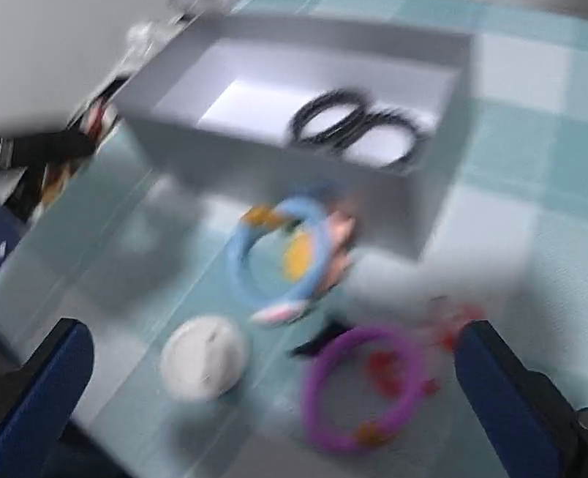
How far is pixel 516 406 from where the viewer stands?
3.06 inches

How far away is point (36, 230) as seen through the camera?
0.926 feet

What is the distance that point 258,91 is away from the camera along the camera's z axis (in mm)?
300

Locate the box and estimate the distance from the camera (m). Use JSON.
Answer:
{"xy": [265, 156], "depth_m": 0.191}

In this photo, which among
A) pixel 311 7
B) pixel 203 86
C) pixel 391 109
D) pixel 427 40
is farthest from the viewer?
pixel 311 7

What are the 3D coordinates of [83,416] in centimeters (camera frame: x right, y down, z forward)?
(-10.4, 9.2, 19.7)

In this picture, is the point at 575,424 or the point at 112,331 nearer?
the point at 575,424

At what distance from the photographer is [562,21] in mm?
266

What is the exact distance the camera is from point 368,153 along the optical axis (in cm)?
24.3

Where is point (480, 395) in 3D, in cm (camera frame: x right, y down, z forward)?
(4.3, 3.7, 9.4)

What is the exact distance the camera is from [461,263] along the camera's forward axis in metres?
0.195

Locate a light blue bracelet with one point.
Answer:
(280,251)

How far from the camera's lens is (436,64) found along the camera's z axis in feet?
0.702

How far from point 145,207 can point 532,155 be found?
226 mm

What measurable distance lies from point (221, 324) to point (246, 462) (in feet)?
0.205

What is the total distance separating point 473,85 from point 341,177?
9.2 centimetres

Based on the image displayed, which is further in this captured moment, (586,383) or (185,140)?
(185,140)

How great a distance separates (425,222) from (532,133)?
0.100 meters

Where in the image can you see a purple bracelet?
[364, 390]

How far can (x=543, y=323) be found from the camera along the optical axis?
0.551 ft

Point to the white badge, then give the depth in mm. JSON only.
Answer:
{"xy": [203, 357], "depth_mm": 188}
